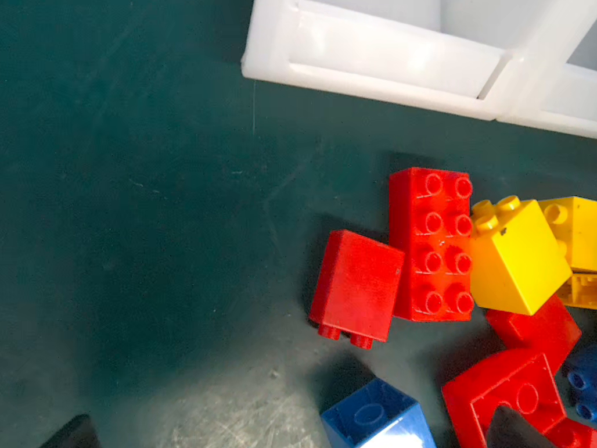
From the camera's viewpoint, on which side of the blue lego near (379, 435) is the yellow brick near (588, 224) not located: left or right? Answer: left
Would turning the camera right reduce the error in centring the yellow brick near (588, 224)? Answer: yes
